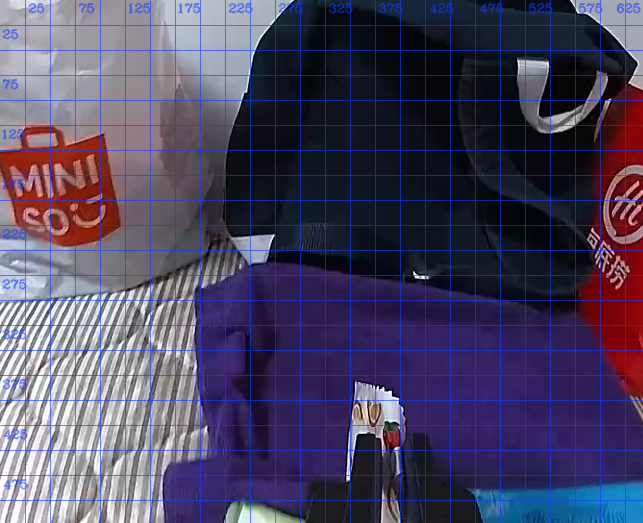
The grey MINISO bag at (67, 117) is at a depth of 25.7 centimetres.
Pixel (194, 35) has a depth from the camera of 43.3 centimetres.
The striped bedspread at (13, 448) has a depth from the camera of 24.7 centimetres.
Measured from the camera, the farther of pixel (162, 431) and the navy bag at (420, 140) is the navy bag at (420, 140).
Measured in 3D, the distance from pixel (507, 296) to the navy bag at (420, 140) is 17.1 centimetres.
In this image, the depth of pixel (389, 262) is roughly 41.8 centimetres.
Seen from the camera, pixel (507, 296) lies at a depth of 41.7 centimetres.
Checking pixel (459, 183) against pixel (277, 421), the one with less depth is pixel (277, 421).
